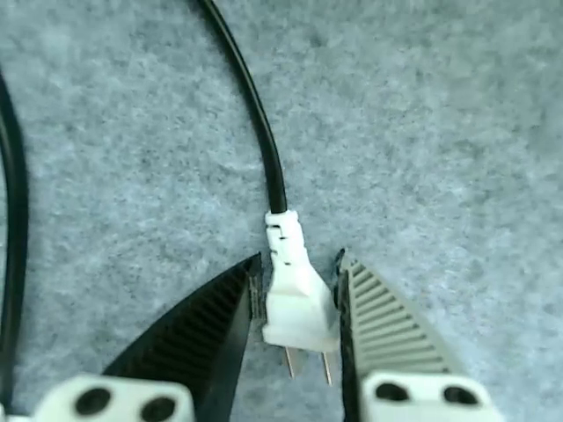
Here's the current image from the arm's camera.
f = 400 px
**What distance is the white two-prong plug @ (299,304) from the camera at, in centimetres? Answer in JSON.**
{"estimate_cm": 12.1}

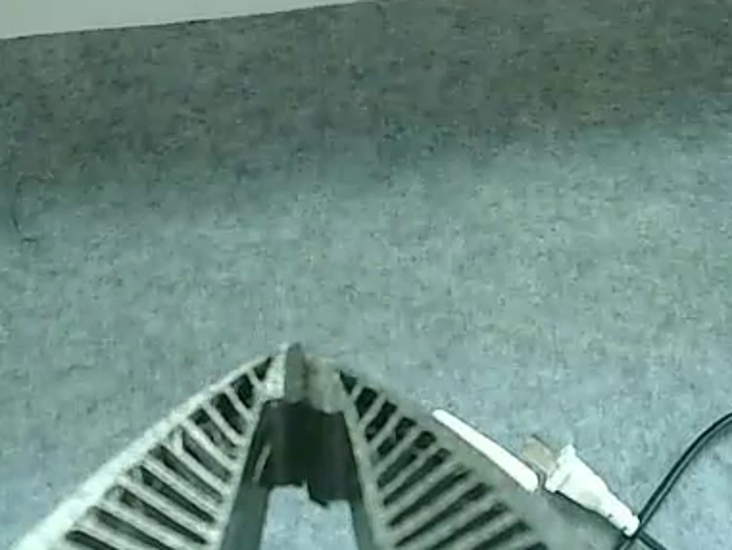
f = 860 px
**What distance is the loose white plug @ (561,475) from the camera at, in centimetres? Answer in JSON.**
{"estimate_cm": 34.6}

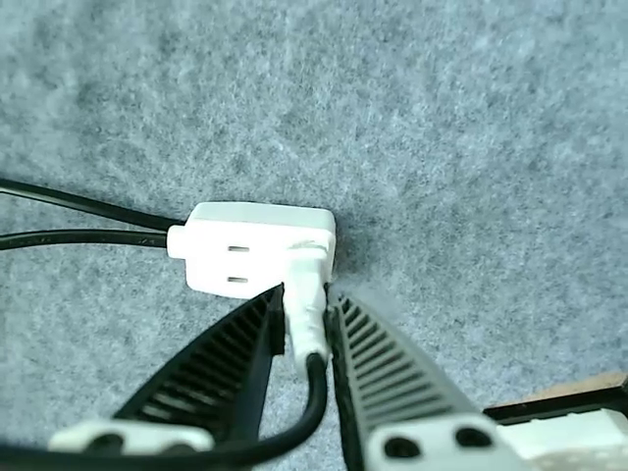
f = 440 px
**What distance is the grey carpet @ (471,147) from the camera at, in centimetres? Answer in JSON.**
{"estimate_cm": 15.6}

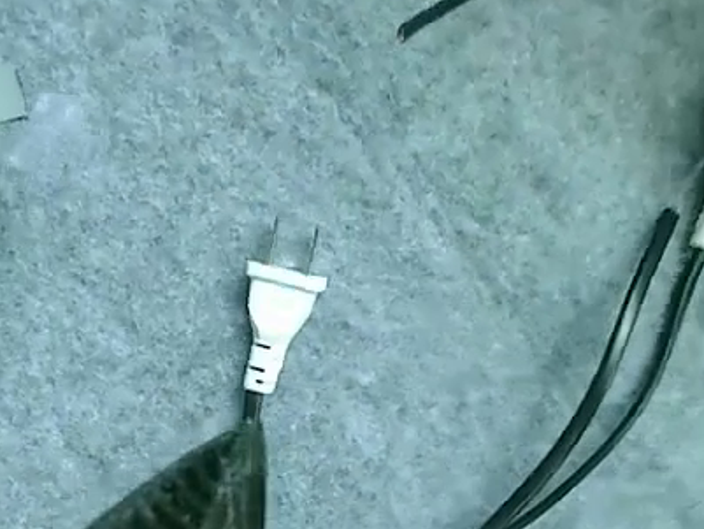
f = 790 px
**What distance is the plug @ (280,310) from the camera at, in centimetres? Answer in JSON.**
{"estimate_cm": 25.1}

